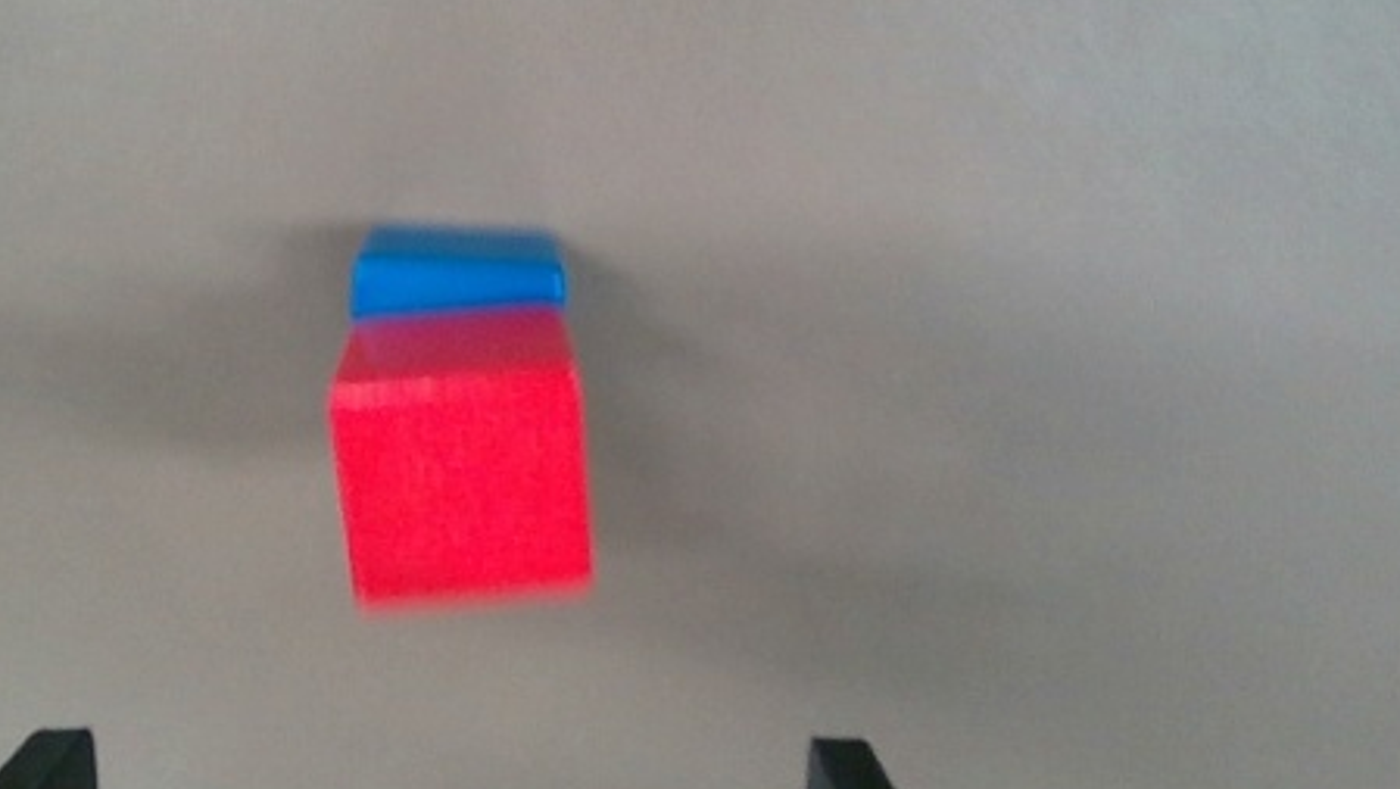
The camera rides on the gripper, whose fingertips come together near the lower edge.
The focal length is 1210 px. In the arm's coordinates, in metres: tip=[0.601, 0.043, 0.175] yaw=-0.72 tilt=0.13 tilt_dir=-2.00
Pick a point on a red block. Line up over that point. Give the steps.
Red block: pixel (456, 410)
Spot straight below the gripper: (470, 542)
Gap right in the image ≈ -0.002 m
Gap up in the image ≈ 0.027 m
Image right, in the arm's axes = (cos(yaw), sin(yaw)) = (cos(-0.72), sin(-0.72)) = (0.752, -0.659)
Image up, in the arm's axes = (-sin(yaw), cos(yaw)) = (0.659, 0.752)
Move = gap right × image right + gap up × image up = -0.002 × (0.752, -0.659) + 0.027 × (0.659, 0.752) = (0.016, 0.022) m
New position = tip + move = (0.601, 0.043) + (0.016, 0.022) = (0.617, 0.065) m
Distance to move = √(0.016² + 0.022²) = 0.027 m
Lined up before moving (within 0.02 m)? 0.027 ≥ 0.02, so no
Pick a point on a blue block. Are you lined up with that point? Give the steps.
Blue block: pixel (416, 269)
Spot straight below the gripper: (470, 542)
Gap right in the image ≈ -0.012 m
Gap up in the image ≈ 0.044 m
Image right, in the arm's axes = (cos(yaw), sin(yaw)) = (cos(-0.72), sin(-0.72)) = (0.752, -0.659)
Image up, in the arm's axes = (-sin(yaw), cos(yaw)) = (0.659, 0.752)
Move = gap right × image right + gap up × image up = -0.012 × (0.752, -0.659) + 0.044 × (0.659, 0.752) = (0.020, 0.041) m
New position = tip + move = (0.601, 0.043) + (0.020, 0.041) = (0.621, 0.084) m
Distance to move = √(0.020² + 0.041²) = 0.046 m
Lined up (within 0.02 m)? 0.046 ≥ 0.02, so no
